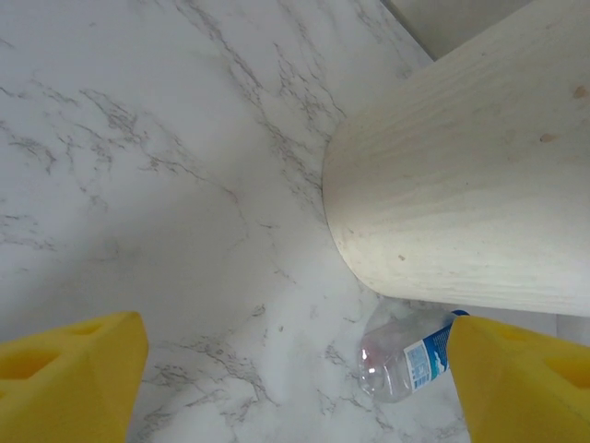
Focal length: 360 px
Q: Find the distance between point (139,421) and the bottle at (406,360). (Unit: m)
A: 0.218 metres.
Q: What's the range from the camera to the bottle at (406,360)? (Unit: m)
A: 0.319 metres.
Q: Depth to point (442,161), please. (Unit: m)
A: 0.245 metres.
